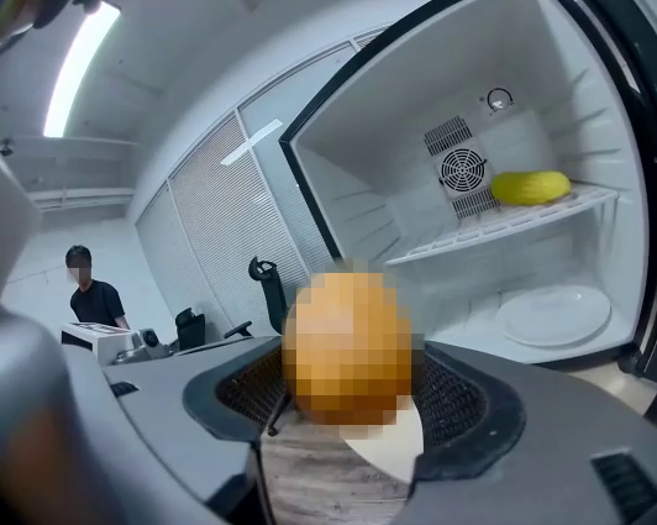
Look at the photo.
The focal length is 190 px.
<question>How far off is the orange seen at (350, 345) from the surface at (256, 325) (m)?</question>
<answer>1.847m.</answer>
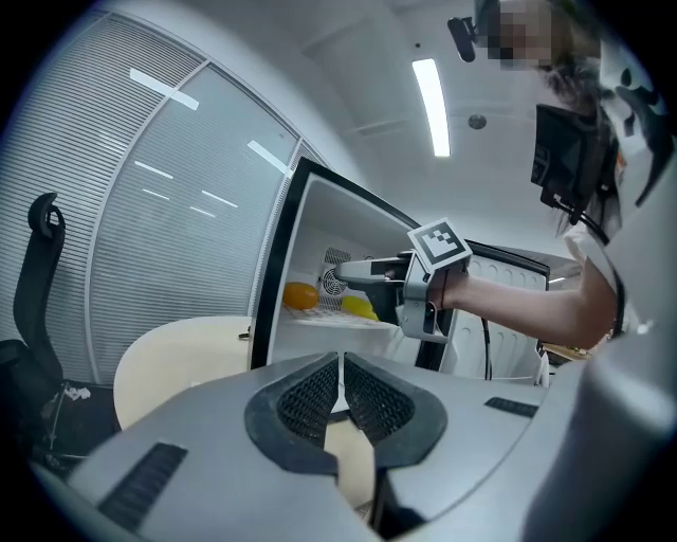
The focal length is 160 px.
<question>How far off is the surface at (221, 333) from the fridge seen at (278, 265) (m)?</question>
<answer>0.575m.</answer>
